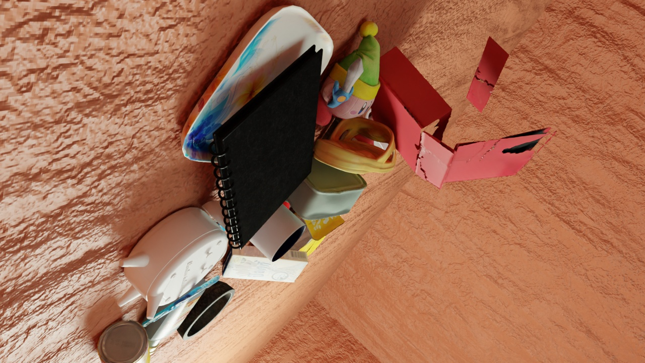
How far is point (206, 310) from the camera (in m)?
0.81
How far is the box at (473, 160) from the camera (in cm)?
71.7
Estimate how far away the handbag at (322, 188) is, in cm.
74.8
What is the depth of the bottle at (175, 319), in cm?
75.0
